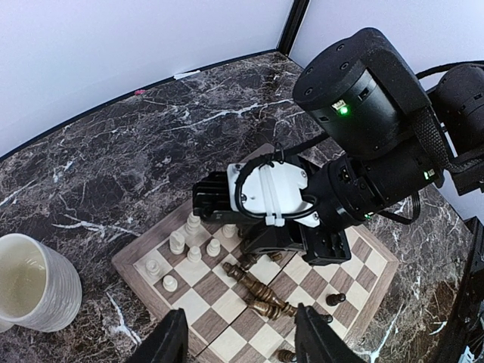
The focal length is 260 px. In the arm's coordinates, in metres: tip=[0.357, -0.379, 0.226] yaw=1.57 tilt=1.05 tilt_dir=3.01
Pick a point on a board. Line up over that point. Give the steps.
Board: pixel (228, 333)
Where the gripper would land: (203, 333)
Gap right in the image ≈ 0.026 m
Gap up in the image ≈ 0.001 m
Image right, in the arm's axes = (cos(yaw), sin(yaw)) = (cos(1.57), sin(1.57)) = (0.001, 1.000)
Image up, in the arm's axes = (-sin(yaw), cos(yaw)) = (-1.000, 0.001)
Move = gap right · image right + gap up · image up = 0.026 · (0.001, 1.000) + 0.001 · (-1.000, 0.001) = (-0.001, 0.026) m
Goal = tip + move = (0.357, -0.379) + (-0.001, 0.026) = (0.356, -0.353) m
Distance to move = √((-0.001)² + 0.026²) = 0.026 m
Lined up before the move (within 0.02 m)? 0.026 ≥ 0.02, so no
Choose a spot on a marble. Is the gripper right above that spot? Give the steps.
Marble: pixel (94, 183)
Where the gripper would land: (203, 333)
Gap right in the image ≈ -0.166 m
Gap up in the image ≈ 0.187 m
Image right, in the arm's axes = (cos(yaw), sin(yaw)) = (cos(1.57), sin(1.57)) = (0.001, 1.000)
Image up, in the arm's axes = (-sin(yaw), cos(yaw)) = (-1.000, 0.001)
Move = gap right · image right + gap up · image up = -0.166 · (0.001, 1.000) + 0.187 · (-1.000, 0.001) = (-0.187, -0.166) m
Goal = tip + move = (0.357, -0.379) + (-0.187, -0.166) = (0.170, -0.545) m
Distance to move = √((-0.187)² + (-0.166)²) = 0.250 m
Lined up (within 0.02 m)? 0.250 ≥ 0.02, so no
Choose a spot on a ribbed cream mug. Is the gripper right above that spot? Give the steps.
Ribbed cream mug: pixel (41, 308)
Where the gripper would land: (203, 333)
Gap right in the image ≈ -0.157 m
Gap up in the image ≈ -0.002 m
Image right, in the arm's axes = (cos(yaw), sin(yaw)) = (cos(1.57), sin(1.57)) = (0.001, 1.000)
Image up, in the arm's axes = (-sin(yaw), cos(yaw)) = (-1.000, 0.001)
Move = gap right · image right + gap up · image up = -0.157 · (0.001, 1.000) + (-0.002) · (-1.000, 0.001) = (0.002, -0.157) m
Goal = tip + move = (0.357, -0.379) + (0.002, -0.157) = (0.359, -0.536) m
Distance to move = √(0.002² + (-0.157)²) = 0.157 m
Lined up (within 0.02 m)? 0.157 ≥ 0.02, so no
